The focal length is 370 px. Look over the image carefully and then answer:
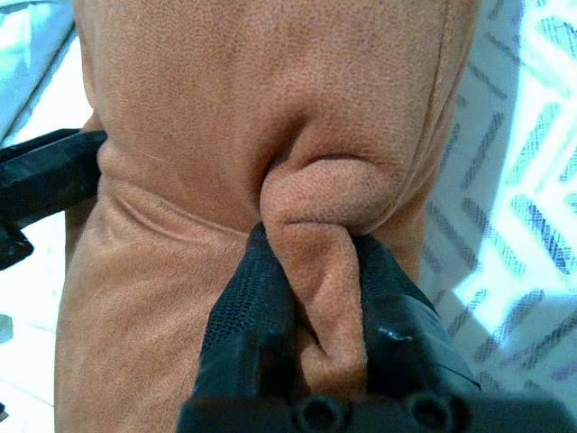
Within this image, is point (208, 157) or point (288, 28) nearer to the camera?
point (288, 28)

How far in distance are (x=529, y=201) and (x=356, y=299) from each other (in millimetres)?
95

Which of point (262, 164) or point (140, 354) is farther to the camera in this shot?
point (140, 354)

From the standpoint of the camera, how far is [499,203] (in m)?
0.13

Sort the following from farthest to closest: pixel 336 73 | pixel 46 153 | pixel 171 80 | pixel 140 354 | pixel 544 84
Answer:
1. pixel 46 153
2. pixel 544 84
3. pixel 140 354
4. pixel 171 80
5. pixel 336 73

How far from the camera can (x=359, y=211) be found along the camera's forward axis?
0.213 ft

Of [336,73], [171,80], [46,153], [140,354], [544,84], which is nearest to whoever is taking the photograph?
[336,73]

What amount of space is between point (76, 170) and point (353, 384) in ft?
0.50

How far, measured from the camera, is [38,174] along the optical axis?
0.15m

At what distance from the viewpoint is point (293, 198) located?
6.5cm

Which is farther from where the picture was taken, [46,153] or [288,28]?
[46,153]

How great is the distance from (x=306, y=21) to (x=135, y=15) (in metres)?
0.04

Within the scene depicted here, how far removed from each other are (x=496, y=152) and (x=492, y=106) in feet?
0.06

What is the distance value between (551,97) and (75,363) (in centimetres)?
18.3

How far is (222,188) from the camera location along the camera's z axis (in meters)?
0.10

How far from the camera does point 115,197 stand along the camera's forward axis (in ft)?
0.44

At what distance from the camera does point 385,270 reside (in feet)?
0.22

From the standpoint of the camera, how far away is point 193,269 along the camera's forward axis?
108 millimetres

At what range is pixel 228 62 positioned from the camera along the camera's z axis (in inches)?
2.76

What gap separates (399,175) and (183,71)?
5.1 centimetres

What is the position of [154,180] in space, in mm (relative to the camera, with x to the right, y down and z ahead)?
(-43, -10, 115)

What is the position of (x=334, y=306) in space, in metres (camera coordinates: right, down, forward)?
(0.008, 0.016, 0.064)

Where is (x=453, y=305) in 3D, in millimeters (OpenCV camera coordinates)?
(61, 34, 134)
